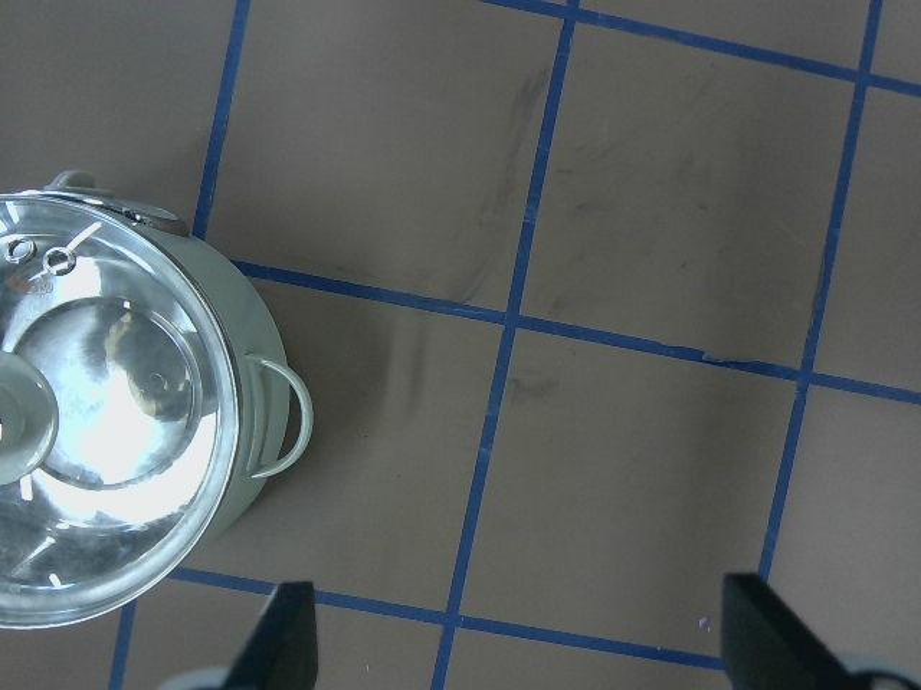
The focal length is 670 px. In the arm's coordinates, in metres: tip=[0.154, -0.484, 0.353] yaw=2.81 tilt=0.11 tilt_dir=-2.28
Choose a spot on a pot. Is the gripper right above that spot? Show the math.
Pot: at (148, 381)
Going straight down, the gripper lands at: (462, 426)
Error right in the image ≈ -0.214 m
Error up in the image ≈ 0.042 m
Image right, in the arm's axes = (cos(yaw), sin(yaw)) = (cos(2.81), sin(2.81)) = (-0.946, 0.326)
Image up, in the arm's axes = (-sin(yaw), cos(yaw)) = (-0.326, -0.946)
Move = error right × image right + error up × image up = -0.214 × (-0.946, 0.326) + 0.042 × (-0.326, -0.946) = (0.189, -0.109) m
Target = tip + move = (0.154, -0.484) + (0.189, -0.109) = (0.343, -0.593) m
Distance to move = √(0.189² + (-0.109)²) = 0.218 m
Lined up (within 0.02 m)? 0.218 ≥ 0.02, so no
